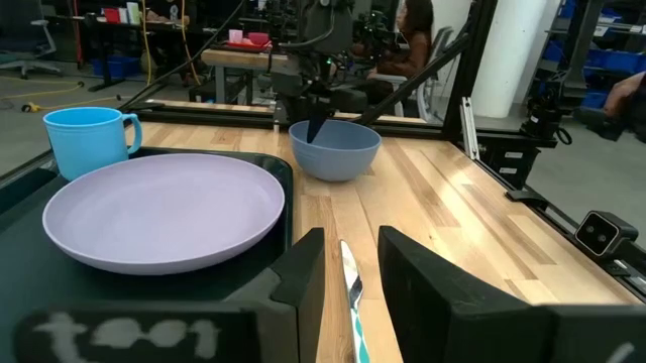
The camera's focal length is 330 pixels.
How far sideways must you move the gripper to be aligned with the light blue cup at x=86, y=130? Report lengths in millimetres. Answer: left: 308 millimeters
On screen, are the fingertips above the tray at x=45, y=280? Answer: yes
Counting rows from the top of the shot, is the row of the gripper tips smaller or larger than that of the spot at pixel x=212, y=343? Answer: smaller
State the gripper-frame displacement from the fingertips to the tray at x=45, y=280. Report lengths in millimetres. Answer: left: 262 millimeters, down: 125 millimeters, forward: 146 millimeters
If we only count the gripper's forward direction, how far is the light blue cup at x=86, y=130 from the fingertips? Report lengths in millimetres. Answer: 303 millimeters
